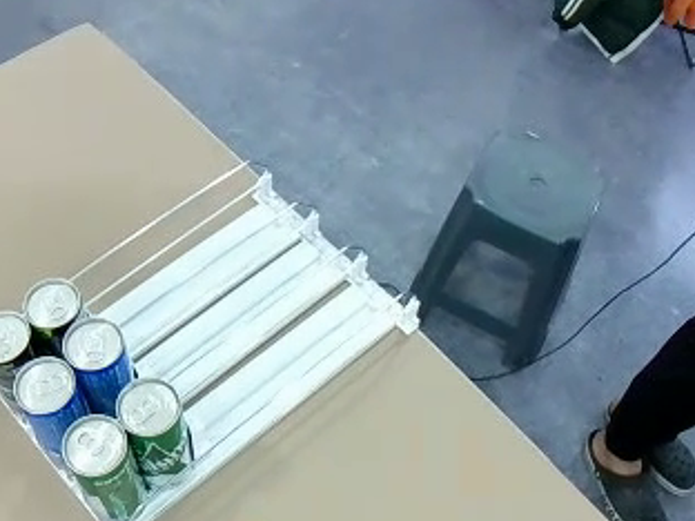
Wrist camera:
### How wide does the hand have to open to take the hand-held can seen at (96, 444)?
approx. 4.4 cm

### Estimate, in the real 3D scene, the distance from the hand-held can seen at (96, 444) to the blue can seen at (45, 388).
approx. 6.7 cm

